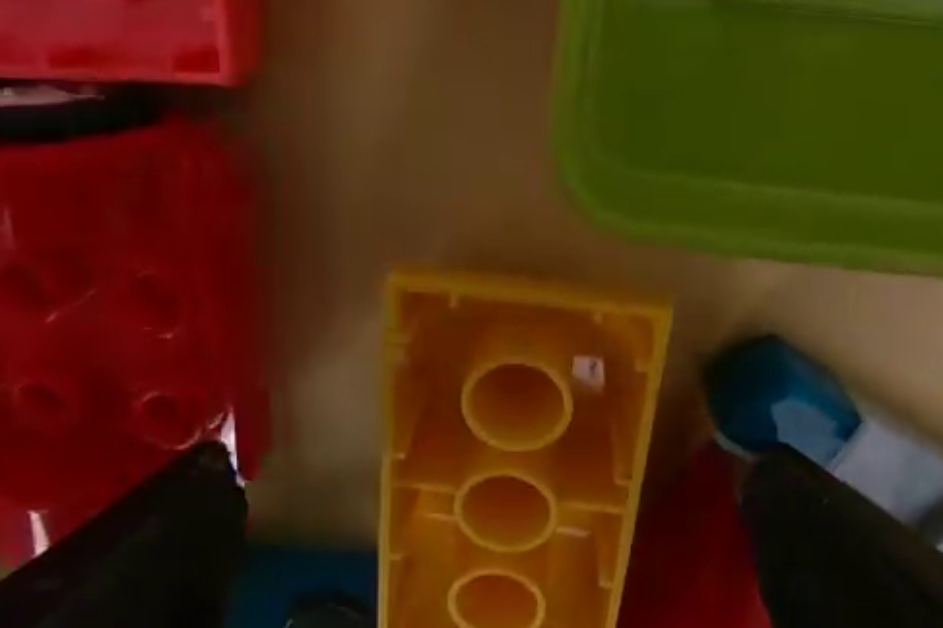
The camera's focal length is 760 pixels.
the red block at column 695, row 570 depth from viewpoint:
10.1 centimeters
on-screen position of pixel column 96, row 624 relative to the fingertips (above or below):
below
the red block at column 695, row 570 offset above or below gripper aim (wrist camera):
down 1.5 centimeters
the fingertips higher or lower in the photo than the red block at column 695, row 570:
higher
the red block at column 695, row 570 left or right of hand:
right
